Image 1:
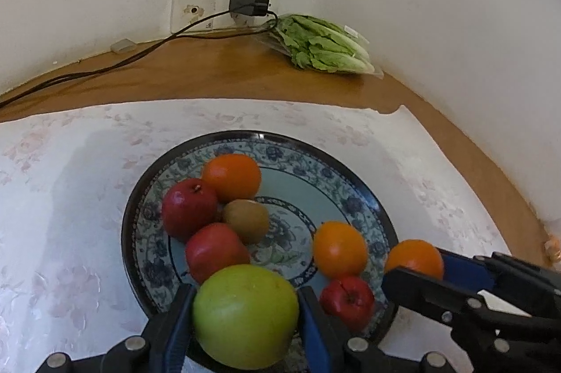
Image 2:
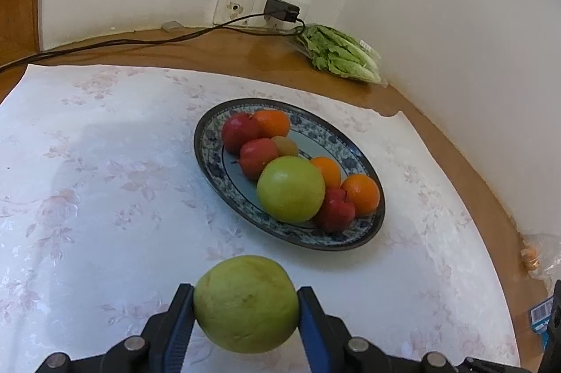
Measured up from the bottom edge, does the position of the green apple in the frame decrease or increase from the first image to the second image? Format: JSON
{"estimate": "increase"}

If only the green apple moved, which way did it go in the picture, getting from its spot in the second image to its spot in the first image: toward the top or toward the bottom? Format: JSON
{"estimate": "toward the bottom"}

